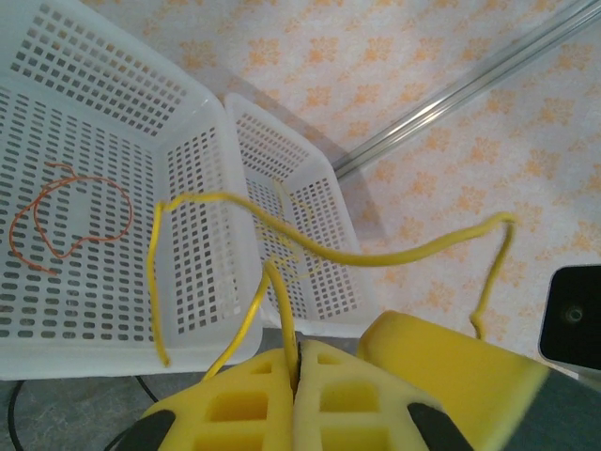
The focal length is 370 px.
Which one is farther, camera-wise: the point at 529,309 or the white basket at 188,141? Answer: the point at 529,309
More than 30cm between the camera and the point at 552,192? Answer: yes
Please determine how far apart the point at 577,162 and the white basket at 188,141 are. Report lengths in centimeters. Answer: 60.1cm
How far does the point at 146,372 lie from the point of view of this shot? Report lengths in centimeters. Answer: 24.8cm
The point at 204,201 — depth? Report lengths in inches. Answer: 16.9in
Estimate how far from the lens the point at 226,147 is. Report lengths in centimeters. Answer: 45.4cm
